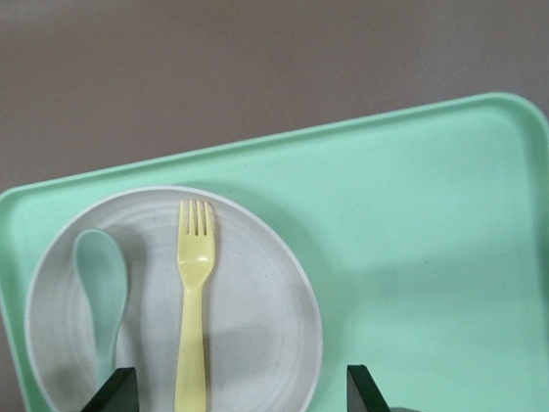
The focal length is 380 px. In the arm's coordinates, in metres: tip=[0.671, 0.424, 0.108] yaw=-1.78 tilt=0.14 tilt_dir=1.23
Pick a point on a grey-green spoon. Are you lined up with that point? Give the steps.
Grey-green spoon: at (102, 293)
Spot straight below the gripper: (271, 307)
Gap right in the image ≈ -0.120 m
Gap up in the image ≈ 0.010 m
Image right, in the arm's axes = (cos(yaw), sin(yaw)) = (cos(-1.78), sin(-1.78)) = (-0.208, -0.978)
Image up, in the arm's axes = (-sin(yaw), cos(yaw)) = (0.978, -0.208)
Move = gap right × image right + gap up × image up = -0.120 × (-0.208, -0.978) + 0.010 × (0.978, -0.208) = (0.035, 0.115) m
Goal = tip + move = (0.671, 0.424) + (0.035, 0.115) = (0.706, 0.539) m
Distance to move = √(0.035² + 0.115²) = 0.120 m
Lined up (within 0.02 m)? 0.120 ≥ 0.02, so no
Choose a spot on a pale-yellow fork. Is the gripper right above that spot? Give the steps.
Pale-yellow fork: at (193, 313)
Spot straight below the gripper: (271, 307)
Gap right in the image ≈ -0.054 m
Gap up in the image ≈ -0.003 m
Image right, in the arm's axes = (cos(yaw), sin(yaw)) = (cos(-1.78), sin(-1.78)) = (-0.208, -0.978)
Image up, in the arm's axes = (-sin(yaw), cos(yaw)) = (0.978, -0.208)
Move = gap right × image right + gap up × image up = -0.054 × (-0.208, -0.978) + (-0.003) × (0.978, -0.208) = (0.008, 0.053) m
Goal = tip + move = (0.671, 0.424) + (0.008, 0.053) = (0.679, 0.477) m
Distance to move = √(0.008² + 0.053²) = 0.054 m
Lined up (within 0.02 m)? 0.054 ≥ 0.02, so no
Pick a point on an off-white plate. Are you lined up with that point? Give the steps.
Off-white plate: at (256, 332)
Spot straight below the gripper: (271, 307)
Gap right in the image ≈ -0.010 m
Gap up in the image ≈ -0.019 m
Image right, in the arm's axes = (cos(yaw), sin(yaw)) = (cos(-1.78), sin(-1.78)) = (-0.208, -0.978)
Image up, in the arm's axes = (-sin(yaw), cos(yaw)) = (0.978, -0.208)
Move = gap right × image right + gap up × image up = -0.010 × (-0.208, -0.978) + (-0.019) × (0.978, -0.208) = (-0.017, 0.014) m
Goal = tip + move = (0.671, 0.424) + (-0.017, 0.014) = (0.654, 0.438) m
Distance to move = √((-0.017)² + 0.014²) = 0.022 m
Lined up (within 0.02 m)? 0.022 ≥ 0.02, so no
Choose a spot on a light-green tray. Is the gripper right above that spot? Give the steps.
Light-green tray: at (422, 245)
Spot straight below the gripper: (271, 307)
Gap right in the image ≈ 0.101 m
Gap up in the image ≈ 0.044 m
Image right, in the arm's axes = (cos(yaw), sin(yaw)) = (cos(-1.78), sin(-1.78)) = (-0.208, -0.978)
Image up, in the arm's axes = (-sin(yaw), cos(yaw)) = (0.978, -0.208)
Move = gap right × image right + gap up × image up = 0.101 × (-0.208, -0.978) + 0.044 × (0.978, -0.208) = (0.022, -0.108) m
Goal = tip + move = (0.671, 0.424) + (0.022, -0.108) = (0.693, 0.316) m
Distance to move = √(0.022² + (-0.108)²) = 0.110 m
Lined up (within 0.02 m)? 0.110 ≥ 0.02, so no
